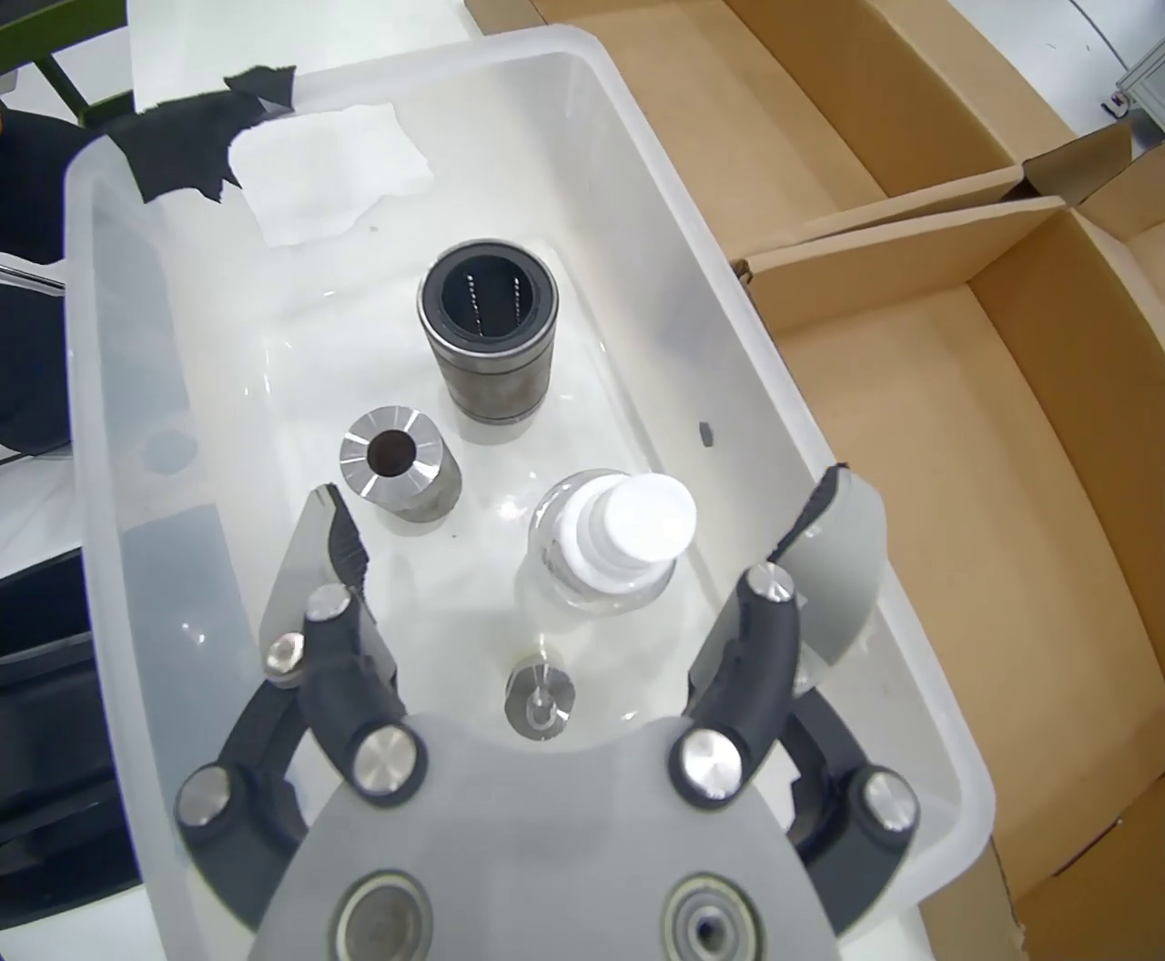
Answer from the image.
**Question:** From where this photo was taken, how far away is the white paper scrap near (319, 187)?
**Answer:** 17.9 cm

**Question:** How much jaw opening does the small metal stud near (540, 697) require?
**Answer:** 2.5 cm

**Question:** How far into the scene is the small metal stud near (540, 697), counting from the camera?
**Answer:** 14.9 cm

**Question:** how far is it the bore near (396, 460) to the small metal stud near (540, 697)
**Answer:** 10.2 cm

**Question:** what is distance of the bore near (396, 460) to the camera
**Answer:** 17.1 cm

